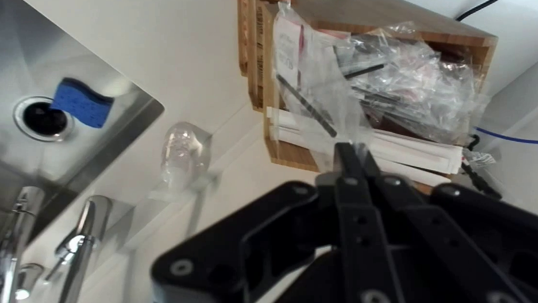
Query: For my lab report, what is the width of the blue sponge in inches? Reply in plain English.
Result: 3.0 in wide.
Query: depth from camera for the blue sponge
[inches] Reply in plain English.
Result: The depth is 31.1 in.
